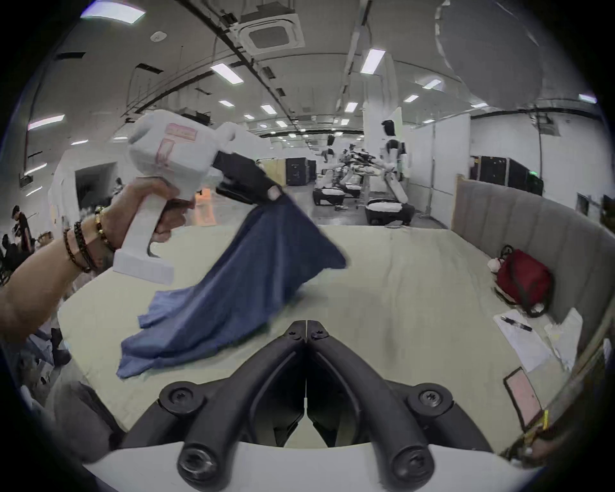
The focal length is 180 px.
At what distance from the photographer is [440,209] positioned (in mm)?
2467

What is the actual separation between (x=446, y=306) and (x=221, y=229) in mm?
1199

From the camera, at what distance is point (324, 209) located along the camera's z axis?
3.672 m

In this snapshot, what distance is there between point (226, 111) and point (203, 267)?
849.0 centimetres

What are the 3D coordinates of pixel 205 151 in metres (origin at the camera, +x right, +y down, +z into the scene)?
(-0.117, -0.109, 0.169)

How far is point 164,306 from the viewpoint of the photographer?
1.274 ft

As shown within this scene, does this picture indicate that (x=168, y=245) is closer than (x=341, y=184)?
Yes

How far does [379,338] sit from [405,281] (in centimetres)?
25.2

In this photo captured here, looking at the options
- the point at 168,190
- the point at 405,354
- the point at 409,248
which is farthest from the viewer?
the point at 409,248

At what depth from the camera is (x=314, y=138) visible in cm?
704.2

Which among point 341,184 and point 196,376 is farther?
point 341,184

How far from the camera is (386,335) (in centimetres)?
33.5

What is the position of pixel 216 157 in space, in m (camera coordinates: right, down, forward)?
(-0.113, -0.109, 0.189)

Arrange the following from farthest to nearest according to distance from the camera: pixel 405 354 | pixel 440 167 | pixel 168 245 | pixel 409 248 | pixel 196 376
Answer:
pixel 440 167
pixel 168 245
pixel 409 248
pixel 405 354
pixel 196 376

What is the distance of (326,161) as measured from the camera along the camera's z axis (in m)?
3.499

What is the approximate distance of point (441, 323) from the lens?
33.6cm

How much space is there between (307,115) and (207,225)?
8.051m

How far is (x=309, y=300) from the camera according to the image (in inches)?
18.12

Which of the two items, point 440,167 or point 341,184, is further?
point 341,184

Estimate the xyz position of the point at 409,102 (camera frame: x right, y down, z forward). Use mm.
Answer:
(4155, -5891, 5106)

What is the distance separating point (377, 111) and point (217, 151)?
6.330 m

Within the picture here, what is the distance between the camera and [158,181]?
5.95 inches

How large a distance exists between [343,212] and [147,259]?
3.430 meters
